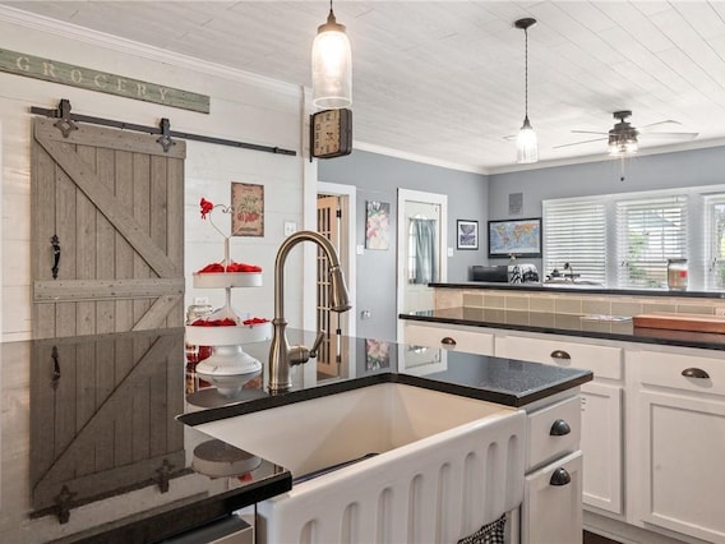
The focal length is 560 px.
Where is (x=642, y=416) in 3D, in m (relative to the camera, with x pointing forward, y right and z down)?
(2.37, 1.17, 0.61)

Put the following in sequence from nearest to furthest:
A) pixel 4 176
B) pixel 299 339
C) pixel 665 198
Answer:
pixel 299 339
pixel 4 176
pixel 665 198

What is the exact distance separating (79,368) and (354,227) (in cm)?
455

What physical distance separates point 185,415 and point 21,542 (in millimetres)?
482

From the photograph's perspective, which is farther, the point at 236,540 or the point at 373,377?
the point at 373,377

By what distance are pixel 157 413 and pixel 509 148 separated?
19.6 feet

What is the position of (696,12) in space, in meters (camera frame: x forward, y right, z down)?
(2.94, 1.72, -1.34)

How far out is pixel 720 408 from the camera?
2.19 metres

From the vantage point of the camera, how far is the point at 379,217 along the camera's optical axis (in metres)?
6.18

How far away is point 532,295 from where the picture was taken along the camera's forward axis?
3317 mm

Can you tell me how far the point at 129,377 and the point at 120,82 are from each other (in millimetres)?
2530

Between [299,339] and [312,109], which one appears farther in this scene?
[312,109]

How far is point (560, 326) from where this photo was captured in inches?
104

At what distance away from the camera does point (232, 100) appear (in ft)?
12.5

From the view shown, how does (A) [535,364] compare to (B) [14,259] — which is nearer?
(A) [535,364]

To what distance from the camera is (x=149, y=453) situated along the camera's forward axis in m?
0.81

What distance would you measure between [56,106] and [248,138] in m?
1.24

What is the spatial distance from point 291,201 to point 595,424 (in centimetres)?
260

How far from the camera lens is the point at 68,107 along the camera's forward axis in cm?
303

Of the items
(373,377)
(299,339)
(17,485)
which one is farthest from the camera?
(299,339)

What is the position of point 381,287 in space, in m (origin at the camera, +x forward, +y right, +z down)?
(6.24, 0.20, 0.18)

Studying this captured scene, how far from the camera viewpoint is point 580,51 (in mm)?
3448

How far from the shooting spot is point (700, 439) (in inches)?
88.4
